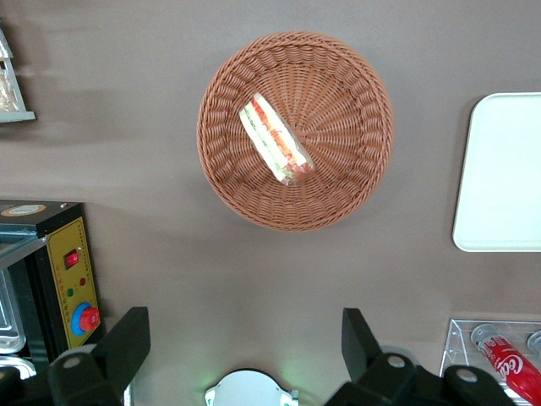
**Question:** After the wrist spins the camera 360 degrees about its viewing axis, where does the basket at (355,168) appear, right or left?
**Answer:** Right

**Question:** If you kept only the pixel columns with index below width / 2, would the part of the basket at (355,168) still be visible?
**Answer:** No

